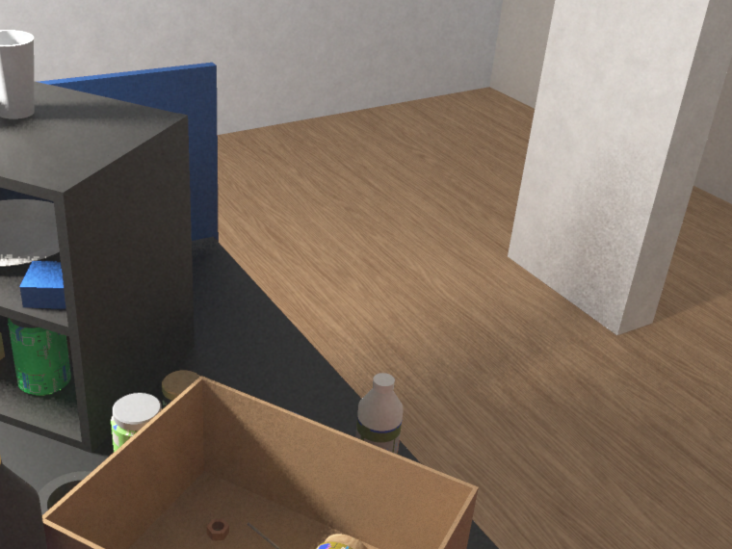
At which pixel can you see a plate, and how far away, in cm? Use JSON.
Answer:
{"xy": [15, 232], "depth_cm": 138.4}

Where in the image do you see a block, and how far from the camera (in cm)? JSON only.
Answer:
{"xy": [43, 286], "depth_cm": 120.8}

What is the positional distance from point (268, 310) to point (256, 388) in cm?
23.0

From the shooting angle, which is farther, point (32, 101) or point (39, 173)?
point (32, 101)

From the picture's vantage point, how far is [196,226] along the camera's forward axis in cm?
184.1

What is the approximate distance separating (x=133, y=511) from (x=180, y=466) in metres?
0.099

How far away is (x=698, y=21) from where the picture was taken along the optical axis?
243.8 centimetres

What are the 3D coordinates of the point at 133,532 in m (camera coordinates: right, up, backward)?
(-0.301, -0.333, -1.151)

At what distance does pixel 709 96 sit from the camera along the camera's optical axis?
8.539ft

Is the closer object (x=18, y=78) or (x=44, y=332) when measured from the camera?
(x=18, y=78)

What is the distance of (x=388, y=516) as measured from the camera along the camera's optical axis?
45.19 inches

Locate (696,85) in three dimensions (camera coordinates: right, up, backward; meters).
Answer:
(0.942, 0.539, -2.545)

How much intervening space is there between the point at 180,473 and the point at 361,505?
0.841 feet

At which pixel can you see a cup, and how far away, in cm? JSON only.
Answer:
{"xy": [10, 71], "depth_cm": 122.0}

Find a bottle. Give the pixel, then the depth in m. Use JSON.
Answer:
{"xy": [380, 415], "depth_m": 1.236}

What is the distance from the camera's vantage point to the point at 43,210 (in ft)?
4.703

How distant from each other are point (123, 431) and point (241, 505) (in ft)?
0.640

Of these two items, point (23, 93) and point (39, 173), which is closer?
point (39, 173)

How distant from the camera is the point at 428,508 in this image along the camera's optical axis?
3.636 feet

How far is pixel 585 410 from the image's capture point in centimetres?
261.7

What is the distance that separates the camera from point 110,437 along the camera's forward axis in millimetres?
1330
